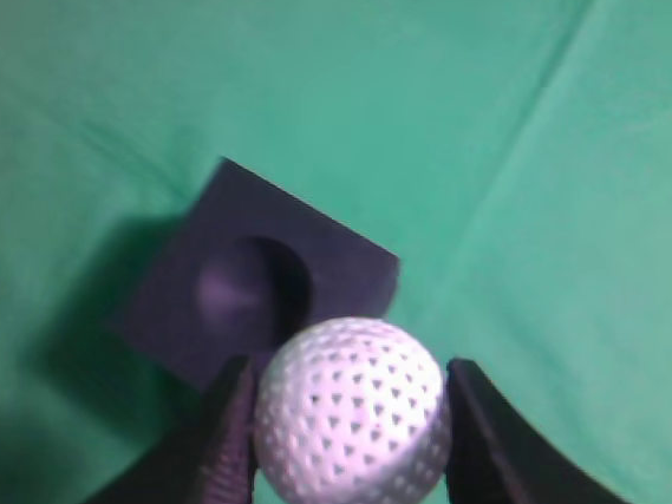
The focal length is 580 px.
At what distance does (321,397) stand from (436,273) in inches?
8.02

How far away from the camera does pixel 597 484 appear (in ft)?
0.247

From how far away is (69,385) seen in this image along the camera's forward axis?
0.301 m

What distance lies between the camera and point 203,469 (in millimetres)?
78

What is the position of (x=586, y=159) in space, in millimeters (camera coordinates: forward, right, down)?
(310, 136, -50)

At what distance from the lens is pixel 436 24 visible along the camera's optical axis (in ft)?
1.104

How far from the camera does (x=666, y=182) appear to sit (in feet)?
0.997

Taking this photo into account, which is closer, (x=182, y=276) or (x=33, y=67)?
(x=182, y=276)

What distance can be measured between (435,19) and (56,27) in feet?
0.751

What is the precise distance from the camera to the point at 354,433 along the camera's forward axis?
0.103 metres

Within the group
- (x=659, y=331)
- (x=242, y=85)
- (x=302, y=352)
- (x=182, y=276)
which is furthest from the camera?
(x=242, y=85)

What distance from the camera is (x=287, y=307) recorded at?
219mm

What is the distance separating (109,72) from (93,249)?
0.108 meters

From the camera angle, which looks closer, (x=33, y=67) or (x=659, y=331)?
(x=659, y=331)

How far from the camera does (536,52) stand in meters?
0.327

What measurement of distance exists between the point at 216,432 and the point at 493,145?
26.5 centimetres

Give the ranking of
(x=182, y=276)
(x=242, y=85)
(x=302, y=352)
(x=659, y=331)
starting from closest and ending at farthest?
(x=302, y=352), (x=182, y=276), (x=659, y=331), (x=242, y=85)

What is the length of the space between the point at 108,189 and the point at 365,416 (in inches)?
10.48

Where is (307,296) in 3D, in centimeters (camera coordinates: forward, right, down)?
(21.6, -1.1, 1.7)

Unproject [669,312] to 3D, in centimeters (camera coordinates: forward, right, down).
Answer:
(28.8, 16.6, 3.0)

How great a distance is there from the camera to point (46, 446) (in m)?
0.295

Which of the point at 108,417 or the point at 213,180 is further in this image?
the point at 108,417

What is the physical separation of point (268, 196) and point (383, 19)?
171 millimetres
